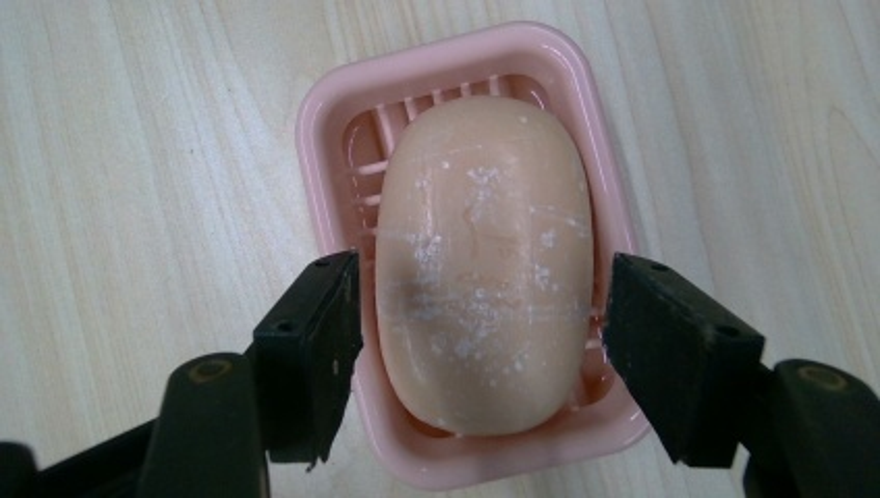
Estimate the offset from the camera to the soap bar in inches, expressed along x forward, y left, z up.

(4.4, -0.4, 0.2)

